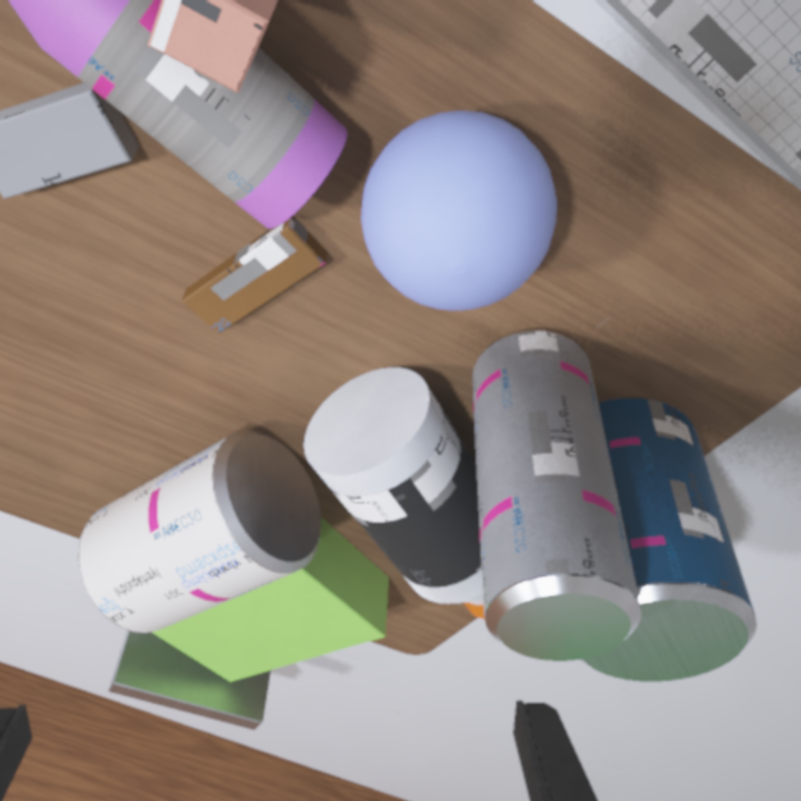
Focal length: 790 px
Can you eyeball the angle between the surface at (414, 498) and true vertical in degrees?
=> 67 deg
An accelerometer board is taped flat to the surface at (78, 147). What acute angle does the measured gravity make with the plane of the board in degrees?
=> 90 deg
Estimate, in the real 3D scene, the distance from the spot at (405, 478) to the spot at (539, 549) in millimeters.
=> 83 mm
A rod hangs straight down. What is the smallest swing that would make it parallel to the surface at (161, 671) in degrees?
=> 0 deg
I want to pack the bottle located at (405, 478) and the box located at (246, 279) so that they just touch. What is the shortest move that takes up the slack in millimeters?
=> 58 mm
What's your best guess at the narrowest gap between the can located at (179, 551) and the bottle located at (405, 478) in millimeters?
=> 24 mm
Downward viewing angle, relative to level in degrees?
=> 46 deg
